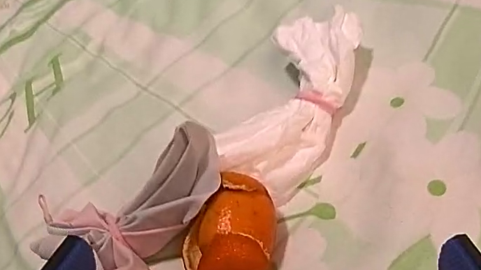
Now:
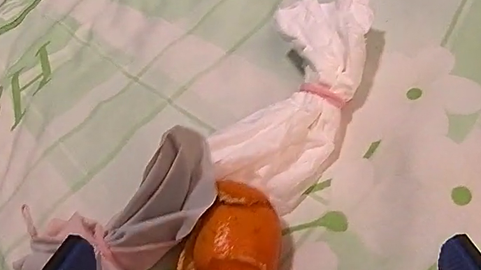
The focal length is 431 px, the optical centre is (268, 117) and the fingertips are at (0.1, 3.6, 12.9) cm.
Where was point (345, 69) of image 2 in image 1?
[336, 80]
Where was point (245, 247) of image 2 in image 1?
[245, 227]
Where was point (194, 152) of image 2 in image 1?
[202, 144]
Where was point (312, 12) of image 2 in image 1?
[307, 30]
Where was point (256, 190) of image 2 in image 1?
[255, 181]
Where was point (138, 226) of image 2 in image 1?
[149, 210]
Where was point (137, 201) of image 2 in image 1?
[149, 189]
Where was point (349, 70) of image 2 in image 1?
[339, 81]
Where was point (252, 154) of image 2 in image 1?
[251, 150]
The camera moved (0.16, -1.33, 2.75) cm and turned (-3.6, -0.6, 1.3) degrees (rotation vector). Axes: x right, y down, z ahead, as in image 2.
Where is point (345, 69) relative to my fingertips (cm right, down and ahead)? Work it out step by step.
In image 1: (336, 80)
Lens distortion: small
With the camera's turn undone = (336, 80) rotated by (3.6, 0.6, -1.3) degrees = (340, 51)
Parallax in y = 51 - 69 = -18 px
Pixels from centre = 51 - 117 = -66 px
Depth = (focal length · move down - pixels from centre · move ahead) / parallax = (431 · (-1.33) - (-66) · 2.75) / (-18) = (-573.23 - (-181.5)) / (-18) = -391.73 / (-18) = 21.8 cm
Right of the camera = (x - centre x) · depth / focal length = (345 - 268) · 21.8 / 431 = 3.9 cm
Down from the camera = (y - centre y) · depth / focal length = (69 - 117) · 21.8 / 431 = -2.4 cm
Offset = (right, down, depth) - fingertips = (3.9, -2.4, 21.8) - (0.1, 3.6, 12.9) = (3.8, -6.0, 8.9) cm
Is that point where the fingertips would close? no
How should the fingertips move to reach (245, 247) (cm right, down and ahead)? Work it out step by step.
In image 1: (245, 227)
Lens distortion: small
With the camera's turn undone = (245, 227) rotated by (3.6, 0.6, -1.3) degrees = (252, 199)
Parallax in y = 199 - 247 = -48 px
Pixels from centre = 199 - 117 = 82 px
Depth = (focal length · move down - pixels from centre · move ahead) / parallax = (431 · (-1.33) - 82 · 2.75) / (-48) = (-573.23 - 225.5) / (-48) = -798.73 / (-48) = 16.6 cm
Right of the camera ≈ -0.9 cm
Down from the camera ≈ 5.2 cm
Offset = (right, down, depth) - fingertips = (-0.9, 5.2, 16.6) - (0.1, 3.6, 12.9) = (-1.0, 1.6, 3.7) cm
Is that point where the fingertips would close? no
